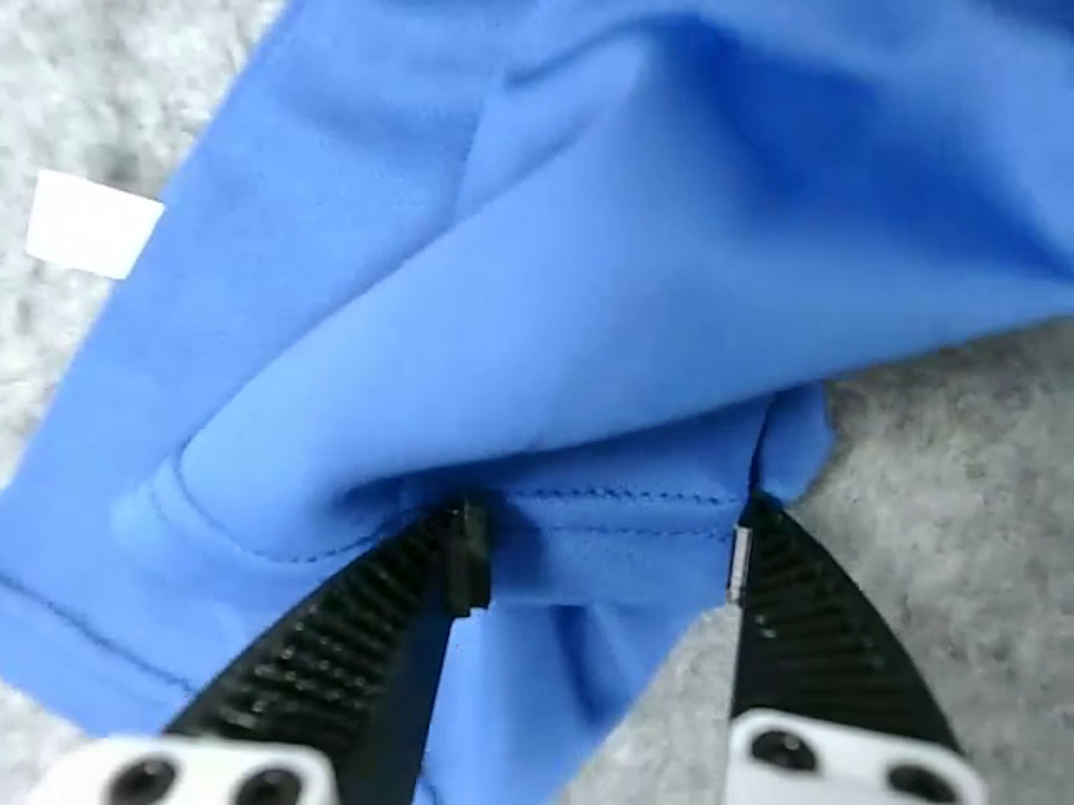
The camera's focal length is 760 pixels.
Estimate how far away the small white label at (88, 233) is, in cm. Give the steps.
Physical span ≈ 1.6 cm
Opposite edges: (80, 270), (101, 185)
Apparent span = √((101 - 80)² + (270 - 185)²) = 88 px
Depth = focal length · physical span / apparent span = 760 · 1.6 / 88 = 13.8 cm
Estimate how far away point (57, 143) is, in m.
0.14
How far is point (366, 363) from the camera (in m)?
0.12
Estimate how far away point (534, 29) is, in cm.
12.3
